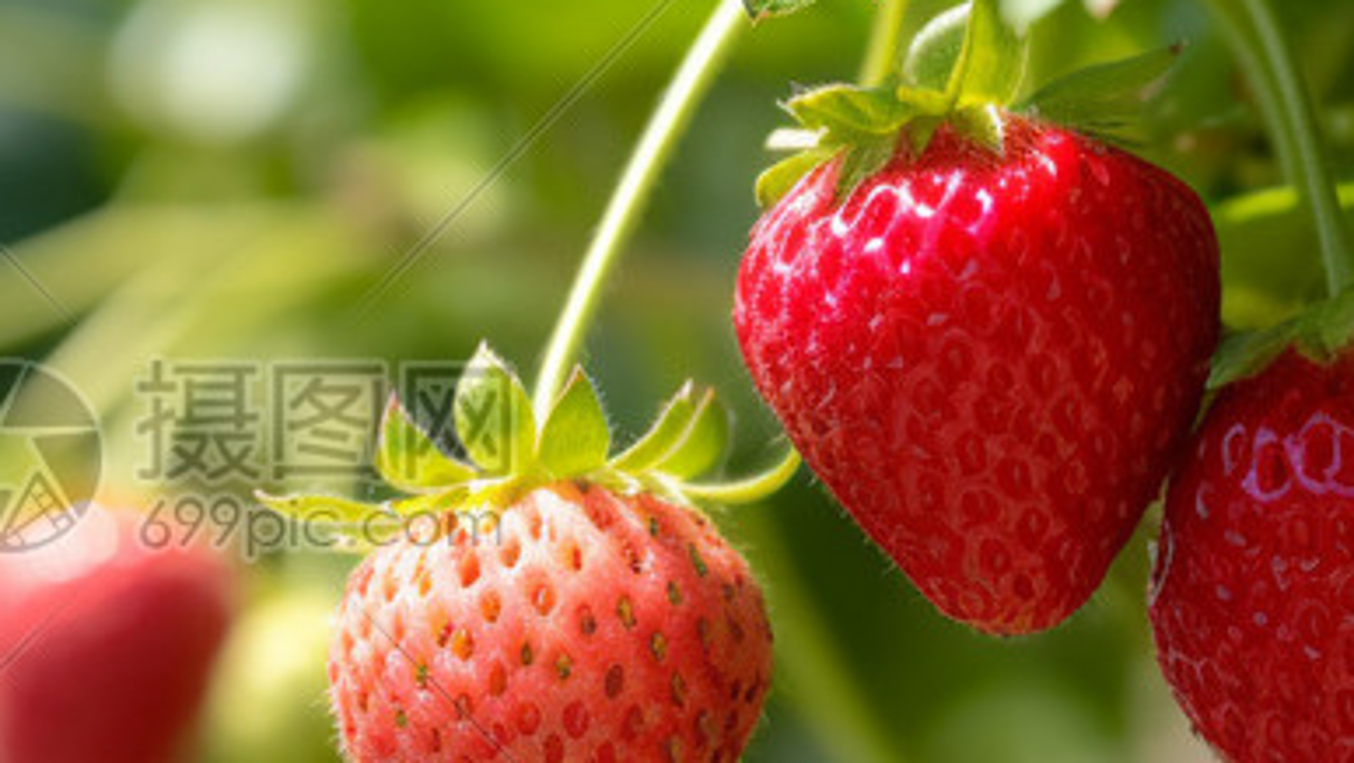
i need the depth for the green calyx at <537, 449>
0.22 m

What's the distance from my viewpoint to the surface at <1233, 400>?
0.21 m

Camera-to-strawberry stem at <638, 183> range?
0.21 m

